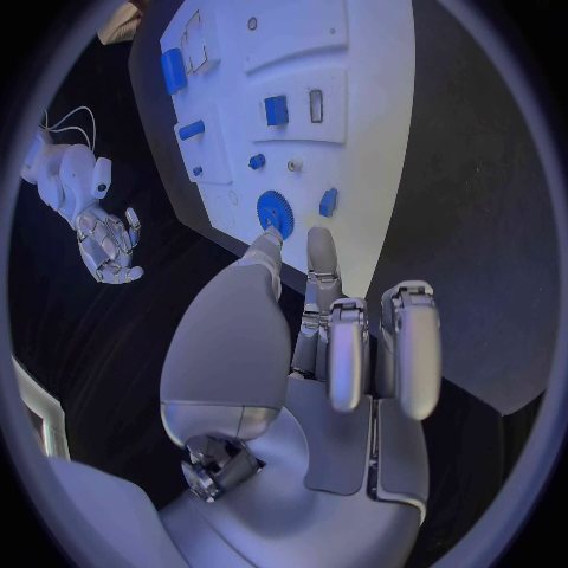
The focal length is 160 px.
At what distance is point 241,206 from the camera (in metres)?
0.257

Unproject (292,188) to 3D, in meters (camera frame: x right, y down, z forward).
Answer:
(0.007, -0.092, 0.179)

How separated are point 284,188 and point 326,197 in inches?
2.56

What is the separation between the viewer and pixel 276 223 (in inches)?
7.85

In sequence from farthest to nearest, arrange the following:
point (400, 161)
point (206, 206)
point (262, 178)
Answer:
point (206, 206)
point (262, 178)
point (400, 161)

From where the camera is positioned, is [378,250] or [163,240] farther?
[163,240]

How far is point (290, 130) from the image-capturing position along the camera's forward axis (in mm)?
130

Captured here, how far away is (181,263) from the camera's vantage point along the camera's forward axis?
827mm

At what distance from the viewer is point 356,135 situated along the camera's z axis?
106mm

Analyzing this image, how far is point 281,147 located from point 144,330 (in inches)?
35.60

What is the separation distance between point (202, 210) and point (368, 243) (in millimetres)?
387

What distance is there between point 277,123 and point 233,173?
0.129 metres

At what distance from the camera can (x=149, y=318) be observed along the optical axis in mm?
643

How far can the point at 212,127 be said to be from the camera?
172 millimetres

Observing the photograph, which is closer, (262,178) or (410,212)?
(410,212)

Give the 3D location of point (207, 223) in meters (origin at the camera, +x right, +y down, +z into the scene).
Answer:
(-0.213, -0.131, 0.388)

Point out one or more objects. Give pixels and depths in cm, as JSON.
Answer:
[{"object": "blue gear", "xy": [275, 212], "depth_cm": 19.7}]

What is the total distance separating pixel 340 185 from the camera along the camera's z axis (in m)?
0.143
